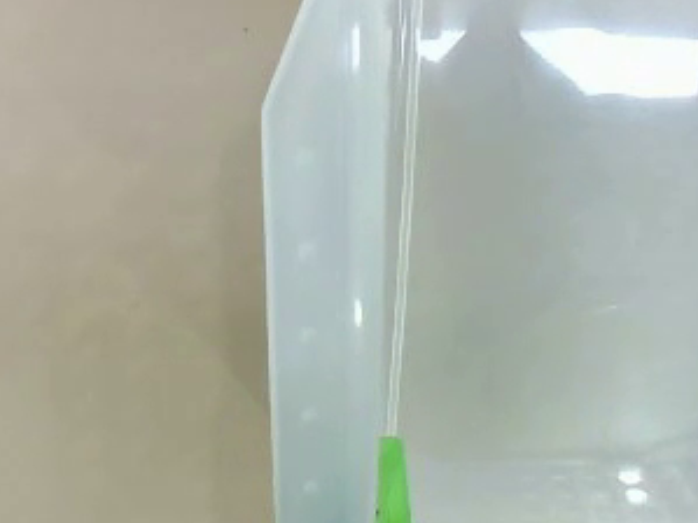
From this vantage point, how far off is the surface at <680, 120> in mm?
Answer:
Approximately 171 mm.
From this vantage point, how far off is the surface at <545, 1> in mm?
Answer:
Approximately 164 mm.
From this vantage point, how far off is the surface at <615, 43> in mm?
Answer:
Approximately 166 mm.
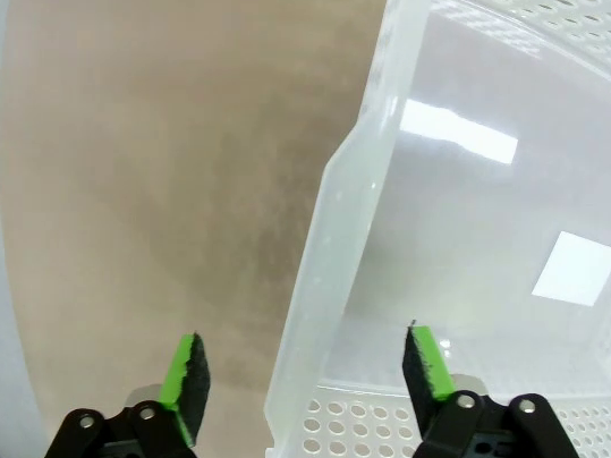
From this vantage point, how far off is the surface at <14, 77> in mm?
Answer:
Approximately 135 mm.
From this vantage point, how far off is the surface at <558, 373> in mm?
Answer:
Approximately 208 mm.
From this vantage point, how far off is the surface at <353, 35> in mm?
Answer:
Approximately 136 mm.
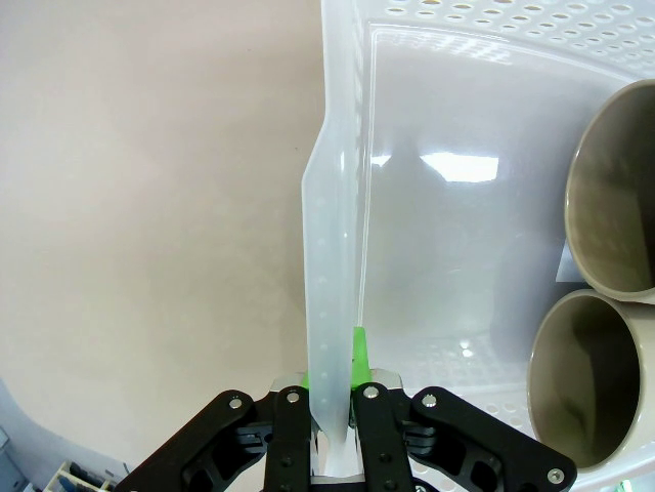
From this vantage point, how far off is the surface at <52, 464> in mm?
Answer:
Approximately 378 mm.
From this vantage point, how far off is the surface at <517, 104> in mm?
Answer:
Approximately 155 mm.
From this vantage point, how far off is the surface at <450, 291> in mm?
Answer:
Approximately 190 mm.
